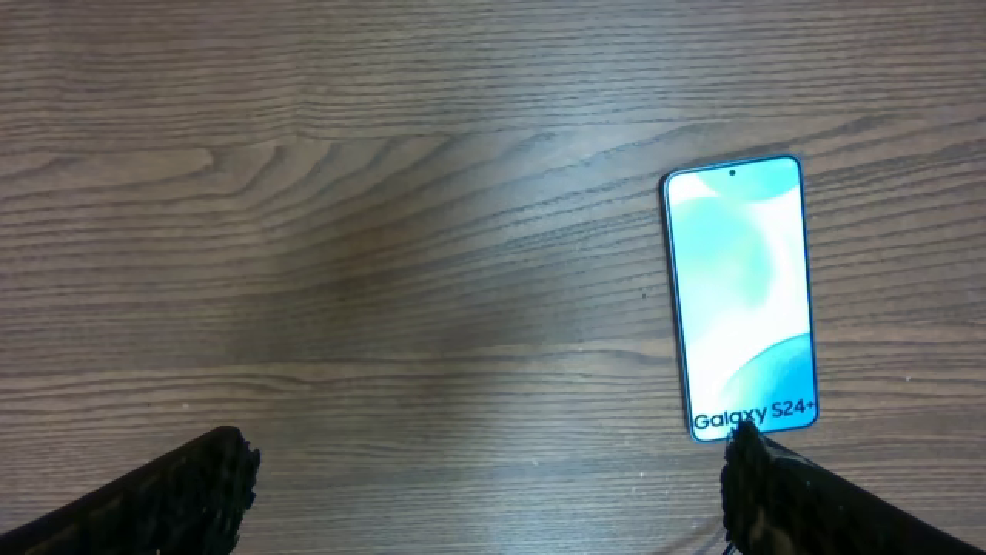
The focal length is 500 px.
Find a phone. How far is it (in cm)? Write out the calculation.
Location: (734, 201)
Opposite edges: (673, 306), (809, 291)
Apparent size = √((809 − 673)² + (306 − 291)²) = 137 px
Actual size ≈ 7.7 cm
Depth = focal length × actual size / apparent size = 500 × 7.7 / 137 = 28.1 cm
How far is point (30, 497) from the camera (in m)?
0.299
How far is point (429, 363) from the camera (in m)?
0.290
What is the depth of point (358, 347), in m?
0.288
